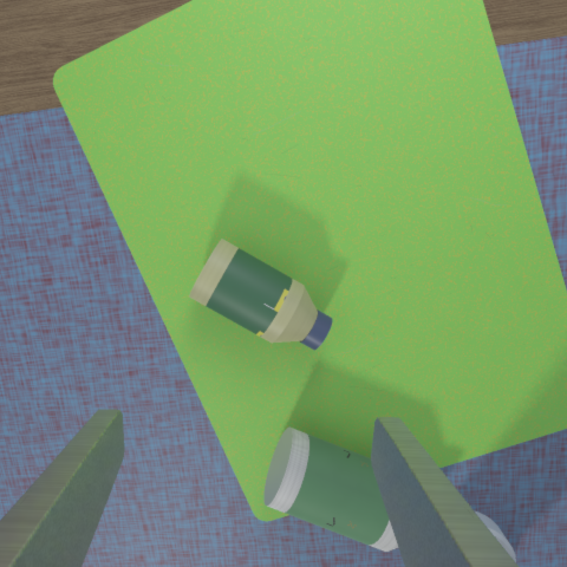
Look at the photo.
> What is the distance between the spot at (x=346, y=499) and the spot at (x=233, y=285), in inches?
7
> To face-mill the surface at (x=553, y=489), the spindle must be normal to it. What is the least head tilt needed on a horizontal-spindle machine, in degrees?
90
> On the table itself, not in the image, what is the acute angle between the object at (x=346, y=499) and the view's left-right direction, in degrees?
22
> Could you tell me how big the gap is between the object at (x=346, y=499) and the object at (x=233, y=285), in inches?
3
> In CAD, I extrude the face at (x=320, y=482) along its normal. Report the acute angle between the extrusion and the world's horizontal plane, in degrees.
58
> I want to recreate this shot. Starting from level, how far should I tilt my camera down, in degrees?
78
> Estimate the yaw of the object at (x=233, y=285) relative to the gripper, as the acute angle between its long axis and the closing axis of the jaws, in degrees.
28
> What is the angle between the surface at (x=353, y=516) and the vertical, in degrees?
86
